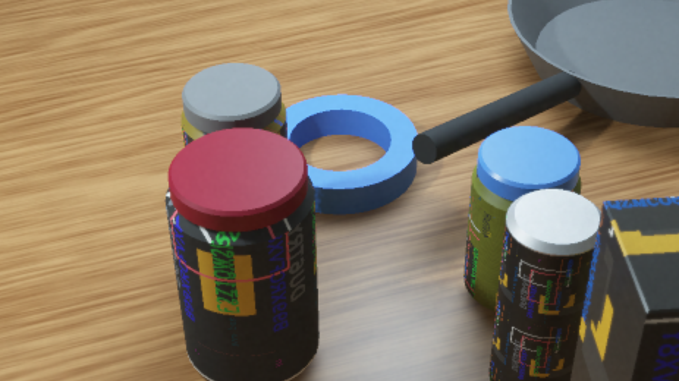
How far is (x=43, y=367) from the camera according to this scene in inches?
28.32

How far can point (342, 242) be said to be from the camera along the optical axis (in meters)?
0.806

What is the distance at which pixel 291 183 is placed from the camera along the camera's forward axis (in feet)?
2.060

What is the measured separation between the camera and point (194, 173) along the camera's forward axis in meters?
0.636

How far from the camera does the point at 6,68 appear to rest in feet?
3.223

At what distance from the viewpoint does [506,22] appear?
102.5 cm

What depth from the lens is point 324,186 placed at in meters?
0.816

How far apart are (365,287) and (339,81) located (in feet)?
0.803

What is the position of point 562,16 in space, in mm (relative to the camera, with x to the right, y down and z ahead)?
(195, -152, 1024)

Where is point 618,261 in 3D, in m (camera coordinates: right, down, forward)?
(0.097, 0.025, 0.407)

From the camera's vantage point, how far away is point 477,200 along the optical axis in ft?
2.319

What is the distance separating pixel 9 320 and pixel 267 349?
191 millimetres
